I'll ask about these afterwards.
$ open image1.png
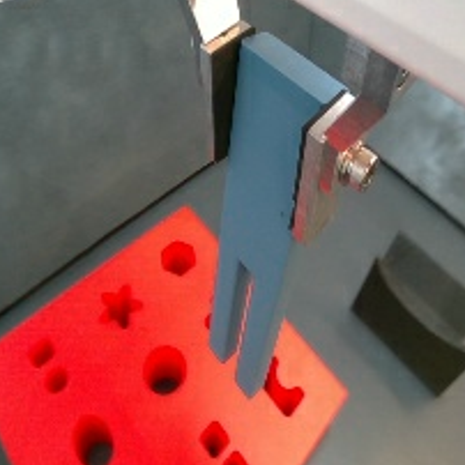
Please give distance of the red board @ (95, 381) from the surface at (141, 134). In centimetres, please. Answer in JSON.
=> {"estimate_cm": 24.7}
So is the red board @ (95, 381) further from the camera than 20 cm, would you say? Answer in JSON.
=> {"estimate": true}
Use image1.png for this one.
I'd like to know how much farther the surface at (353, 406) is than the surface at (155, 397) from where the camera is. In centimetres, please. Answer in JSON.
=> {"estimate_cm": 6.7}
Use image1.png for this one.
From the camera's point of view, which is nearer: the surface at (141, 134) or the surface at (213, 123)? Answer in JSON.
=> {"estimate": "surface at (213, 123)"}
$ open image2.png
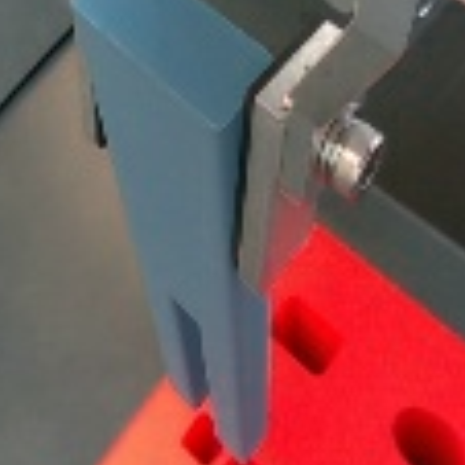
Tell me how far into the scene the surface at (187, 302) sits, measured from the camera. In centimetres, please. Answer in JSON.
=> {"estimate_cm": 16.9}
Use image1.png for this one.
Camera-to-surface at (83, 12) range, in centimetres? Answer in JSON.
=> {"estimate_cm": 41.5}
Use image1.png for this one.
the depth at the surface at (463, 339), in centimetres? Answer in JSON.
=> {"estimate_cm": 41.1}
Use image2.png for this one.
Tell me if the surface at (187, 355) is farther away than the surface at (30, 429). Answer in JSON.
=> {"estimate": false}
